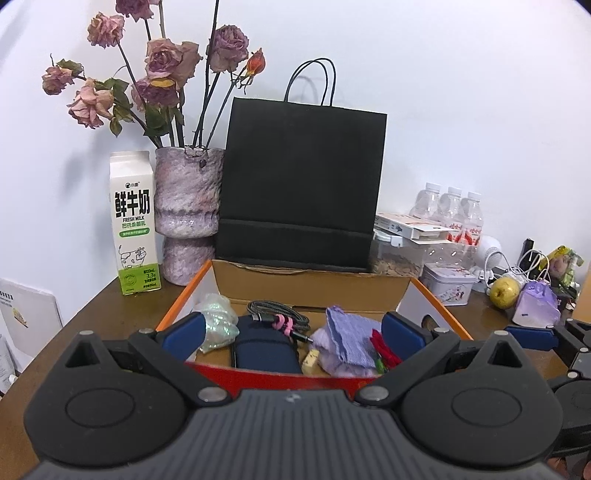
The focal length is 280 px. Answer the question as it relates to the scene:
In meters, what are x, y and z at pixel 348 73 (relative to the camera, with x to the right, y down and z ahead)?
(0.111, -0.349, 0.471)

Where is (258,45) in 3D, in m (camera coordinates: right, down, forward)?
(-0.071, -0.403, 0.443)

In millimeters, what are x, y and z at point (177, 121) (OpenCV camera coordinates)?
(-179, -190, 363)

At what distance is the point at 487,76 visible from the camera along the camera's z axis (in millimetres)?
463

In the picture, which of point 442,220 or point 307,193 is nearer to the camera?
point 307,193

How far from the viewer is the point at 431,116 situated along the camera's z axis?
1.642 ft

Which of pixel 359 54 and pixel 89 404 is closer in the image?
pixel 89 404

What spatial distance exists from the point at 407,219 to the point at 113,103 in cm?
54.2

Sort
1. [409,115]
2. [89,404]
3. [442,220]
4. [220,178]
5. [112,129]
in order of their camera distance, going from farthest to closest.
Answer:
[442,220], [409,115], [220,178], [112,129], [89,404]

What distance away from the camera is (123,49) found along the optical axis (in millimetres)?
407

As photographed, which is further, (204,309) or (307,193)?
(307,193)

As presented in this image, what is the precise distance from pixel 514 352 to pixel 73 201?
769 millimetres

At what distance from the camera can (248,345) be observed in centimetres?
28.8

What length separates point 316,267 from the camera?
45.9cm

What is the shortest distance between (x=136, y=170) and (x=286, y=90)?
316mm

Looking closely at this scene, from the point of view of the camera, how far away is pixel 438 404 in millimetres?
50

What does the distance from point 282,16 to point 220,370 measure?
0.62 m

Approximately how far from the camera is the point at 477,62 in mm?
452

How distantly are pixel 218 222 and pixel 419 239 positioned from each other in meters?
0.34

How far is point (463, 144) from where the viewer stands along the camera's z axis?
1.704 feet

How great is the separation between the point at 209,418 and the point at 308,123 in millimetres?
425

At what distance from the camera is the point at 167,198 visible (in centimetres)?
40.3

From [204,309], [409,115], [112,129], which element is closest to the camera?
[204,309]
